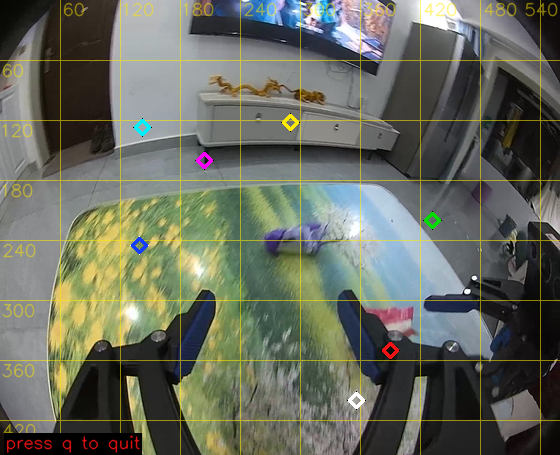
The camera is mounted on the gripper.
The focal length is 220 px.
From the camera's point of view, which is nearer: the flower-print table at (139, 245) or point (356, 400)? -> point (356, 400)
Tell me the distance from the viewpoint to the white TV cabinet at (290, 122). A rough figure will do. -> 1257 mm
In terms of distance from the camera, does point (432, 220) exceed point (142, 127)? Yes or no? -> yes
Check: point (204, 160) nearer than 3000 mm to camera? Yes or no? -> yes
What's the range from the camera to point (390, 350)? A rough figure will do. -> 64 mm
